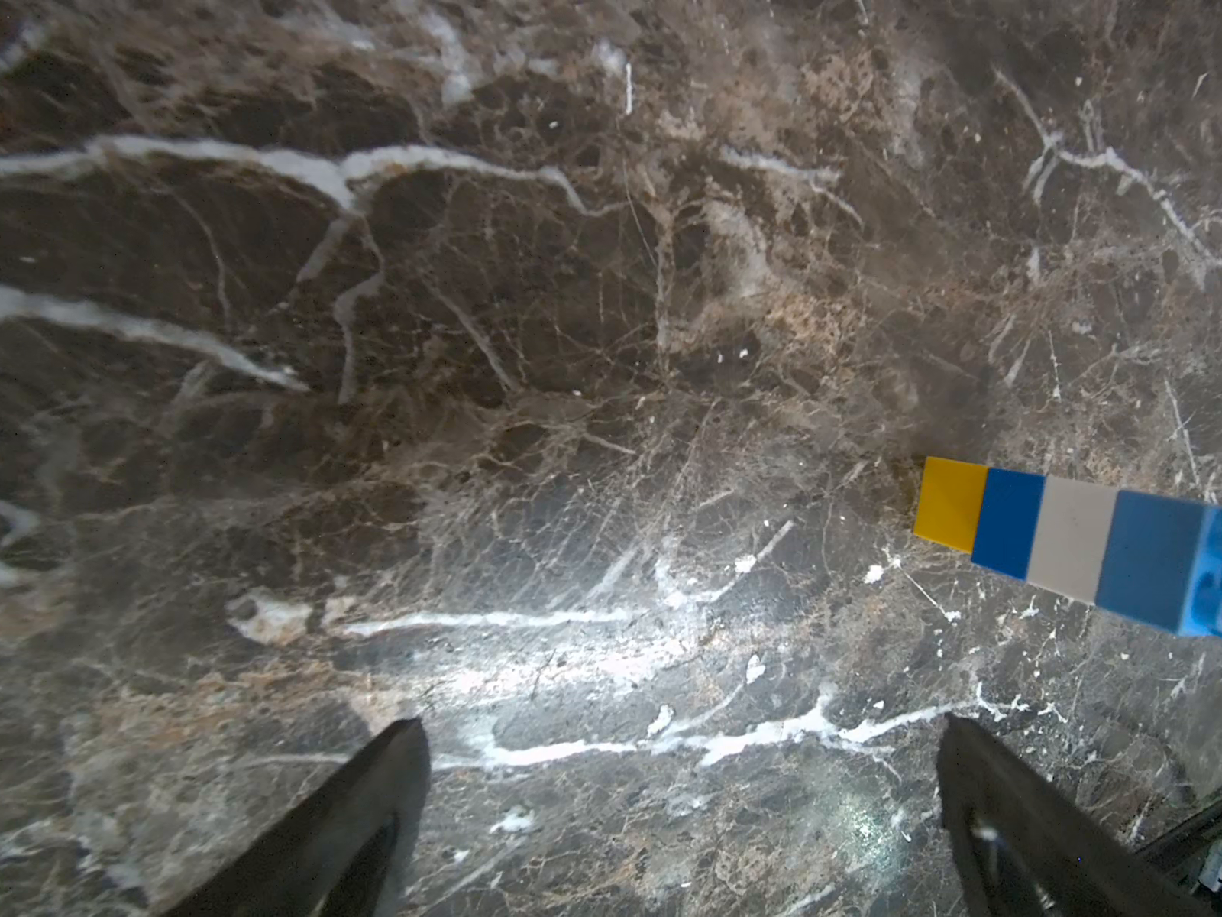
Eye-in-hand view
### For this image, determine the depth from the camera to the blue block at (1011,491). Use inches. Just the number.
6.7

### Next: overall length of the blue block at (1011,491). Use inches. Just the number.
1.2

